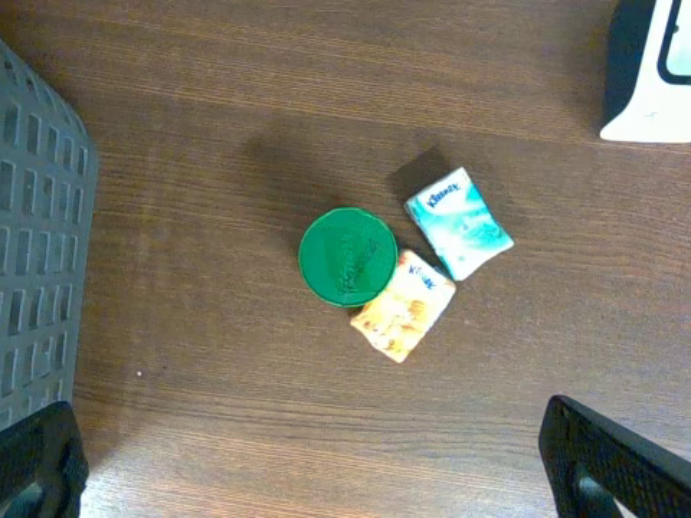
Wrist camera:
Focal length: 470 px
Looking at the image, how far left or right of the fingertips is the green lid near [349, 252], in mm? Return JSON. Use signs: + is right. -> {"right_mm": 23}
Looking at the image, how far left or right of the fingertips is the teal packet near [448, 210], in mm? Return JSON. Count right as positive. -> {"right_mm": 103}
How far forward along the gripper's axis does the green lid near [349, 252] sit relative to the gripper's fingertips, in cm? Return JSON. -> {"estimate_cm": 21.0}
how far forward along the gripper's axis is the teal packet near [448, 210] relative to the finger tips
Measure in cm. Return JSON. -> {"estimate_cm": 27.0}
